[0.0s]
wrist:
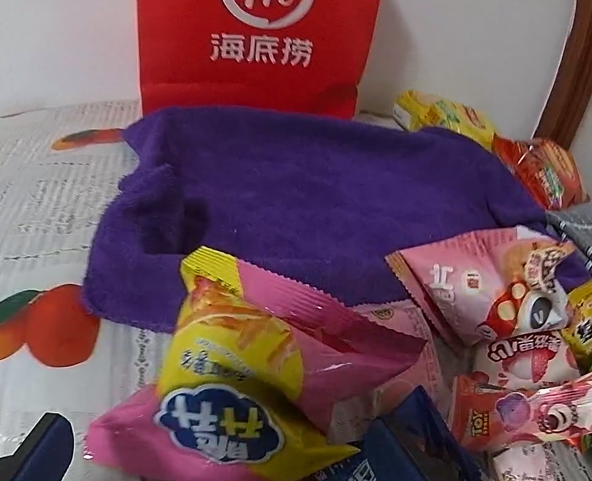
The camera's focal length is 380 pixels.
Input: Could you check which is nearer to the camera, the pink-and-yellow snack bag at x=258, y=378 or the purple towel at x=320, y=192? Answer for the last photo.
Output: pink-and-yellow snack bag
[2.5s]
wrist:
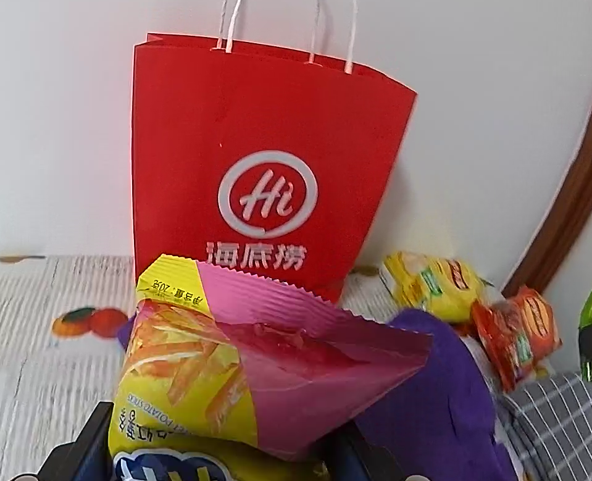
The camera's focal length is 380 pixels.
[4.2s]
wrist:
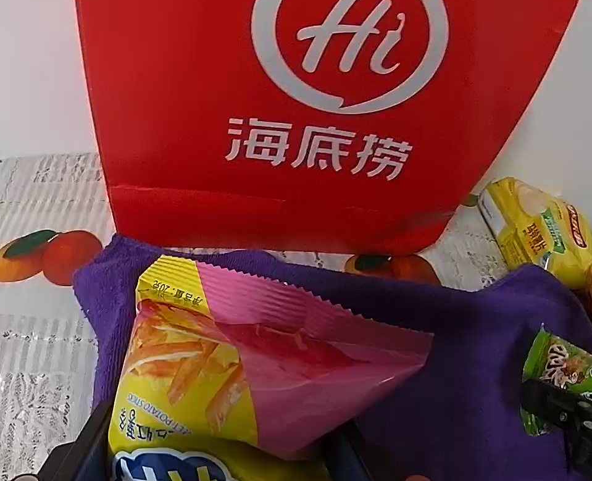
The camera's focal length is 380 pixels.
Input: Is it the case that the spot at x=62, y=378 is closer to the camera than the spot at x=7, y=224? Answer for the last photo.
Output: Yes.
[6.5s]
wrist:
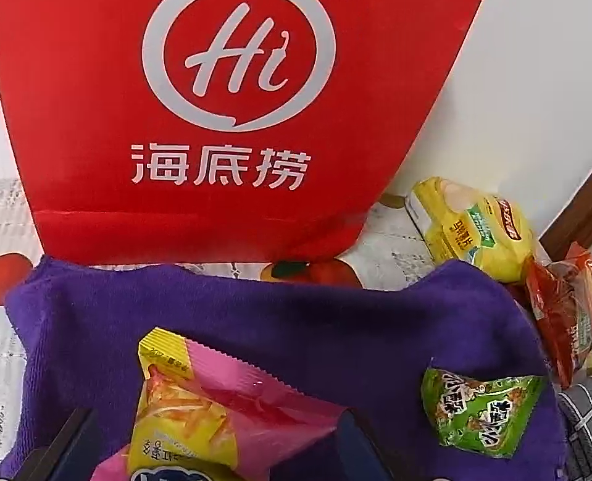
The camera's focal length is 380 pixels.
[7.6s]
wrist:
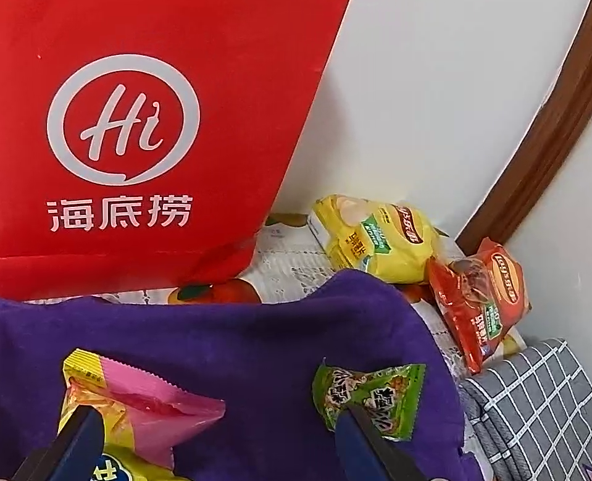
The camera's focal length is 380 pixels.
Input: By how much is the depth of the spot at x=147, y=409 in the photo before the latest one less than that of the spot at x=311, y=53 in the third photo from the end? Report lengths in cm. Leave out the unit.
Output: 2.1
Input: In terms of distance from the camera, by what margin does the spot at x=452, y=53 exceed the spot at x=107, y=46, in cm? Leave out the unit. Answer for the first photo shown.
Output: 12.1
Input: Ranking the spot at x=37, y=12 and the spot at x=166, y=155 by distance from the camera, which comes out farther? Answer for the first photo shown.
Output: spot at x=37, y=12
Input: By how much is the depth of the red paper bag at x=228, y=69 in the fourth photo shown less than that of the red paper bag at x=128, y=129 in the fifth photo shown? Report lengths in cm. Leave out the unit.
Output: 3.1
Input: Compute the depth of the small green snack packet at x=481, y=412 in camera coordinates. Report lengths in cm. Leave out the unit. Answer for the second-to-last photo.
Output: 19.0
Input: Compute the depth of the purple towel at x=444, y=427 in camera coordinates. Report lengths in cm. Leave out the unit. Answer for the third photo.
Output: 19.1
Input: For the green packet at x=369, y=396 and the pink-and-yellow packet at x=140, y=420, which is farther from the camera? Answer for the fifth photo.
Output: green packet
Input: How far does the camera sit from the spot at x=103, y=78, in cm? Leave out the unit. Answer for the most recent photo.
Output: 16.0
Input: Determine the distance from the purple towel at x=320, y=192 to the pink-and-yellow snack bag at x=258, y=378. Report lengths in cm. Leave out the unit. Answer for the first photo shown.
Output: 21.1
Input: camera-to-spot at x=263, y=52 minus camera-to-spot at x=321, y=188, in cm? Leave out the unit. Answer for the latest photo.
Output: -25.8
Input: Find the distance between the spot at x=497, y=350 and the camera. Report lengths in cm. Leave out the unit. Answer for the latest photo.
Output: 40.1
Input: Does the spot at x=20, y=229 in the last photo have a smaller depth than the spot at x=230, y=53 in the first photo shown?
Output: Yes.
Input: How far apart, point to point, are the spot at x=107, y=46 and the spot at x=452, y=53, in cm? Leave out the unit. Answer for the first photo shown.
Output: 46.9
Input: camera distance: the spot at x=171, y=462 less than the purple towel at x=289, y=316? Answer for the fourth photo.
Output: Yes.
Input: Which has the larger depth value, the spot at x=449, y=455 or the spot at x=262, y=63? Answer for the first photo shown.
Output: spot at x=262, y=63
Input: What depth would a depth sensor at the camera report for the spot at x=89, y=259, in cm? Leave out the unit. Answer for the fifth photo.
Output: 24.0
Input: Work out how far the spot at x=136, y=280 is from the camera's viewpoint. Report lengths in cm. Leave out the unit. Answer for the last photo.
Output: 27.5
